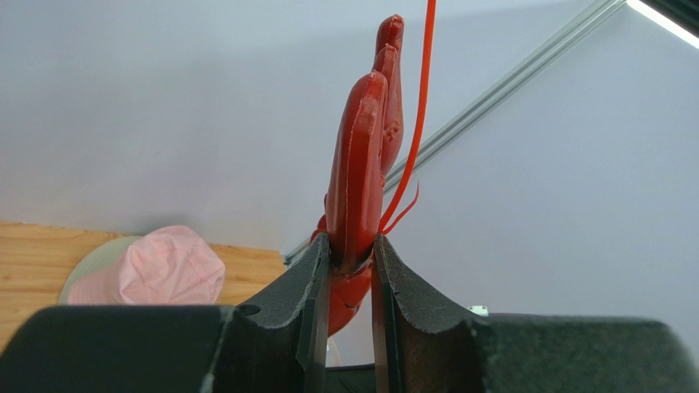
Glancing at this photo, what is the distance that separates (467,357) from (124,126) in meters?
0.577

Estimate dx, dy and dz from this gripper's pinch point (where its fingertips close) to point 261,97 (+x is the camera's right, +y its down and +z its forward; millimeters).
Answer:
(-142, -176, 394)

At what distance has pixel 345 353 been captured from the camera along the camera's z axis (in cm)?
86.3

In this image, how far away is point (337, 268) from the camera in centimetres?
13.7

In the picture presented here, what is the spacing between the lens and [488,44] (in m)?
0.645

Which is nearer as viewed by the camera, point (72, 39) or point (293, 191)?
point (72, 39)

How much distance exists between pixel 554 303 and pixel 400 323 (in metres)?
0.661

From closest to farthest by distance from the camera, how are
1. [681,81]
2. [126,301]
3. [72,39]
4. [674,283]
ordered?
[72,39]
[126,301]
[674,283]
[681,81]

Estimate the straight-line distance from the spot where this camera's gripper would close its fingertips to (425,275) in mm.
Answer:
663

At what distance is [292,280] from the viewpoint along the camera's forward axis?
0.095 m

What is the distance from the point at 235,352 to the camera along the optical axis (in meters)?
0.041

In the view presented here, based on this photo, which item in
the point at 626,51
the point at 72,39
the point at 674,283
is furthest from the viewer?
the point at 626,51

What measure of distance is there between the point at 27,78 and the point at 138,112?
115 mm

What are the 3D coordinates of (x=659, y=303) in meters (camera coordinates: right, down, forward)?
(0.467, 0.159, 0.536)

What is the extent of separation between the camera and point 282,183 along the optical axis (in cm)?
73.5

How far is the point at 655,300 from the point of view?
0.540m

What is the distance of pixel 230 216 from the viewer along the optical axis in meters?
0.759

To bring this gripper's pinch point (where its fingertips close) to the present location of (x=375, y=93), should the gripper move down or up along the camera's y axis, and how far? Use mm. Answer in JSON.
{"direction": "up", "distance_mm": 55}

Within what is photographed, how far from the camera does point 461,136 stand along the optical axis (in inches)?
31.17

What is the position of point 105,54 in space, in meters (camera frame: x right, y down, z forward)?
(-0.293, -0.170, 0.411)

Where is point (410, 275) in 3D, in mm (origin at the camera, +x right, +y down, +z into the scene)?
(16, 21, 99)

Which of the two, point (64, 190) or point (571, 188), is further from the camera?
point (571, 188)

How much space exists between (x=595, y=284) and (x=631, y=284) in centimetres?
4.8

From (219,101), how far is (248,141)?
97 mm

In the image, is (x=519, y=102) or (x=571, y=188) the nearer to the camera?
(x=571, y=188)

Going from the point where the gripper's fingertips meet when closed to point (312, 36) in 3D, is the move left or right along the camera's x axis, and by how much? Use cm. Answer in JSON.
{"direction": "left", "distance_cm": 5.8}

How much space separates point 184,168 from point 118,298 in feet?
0.739
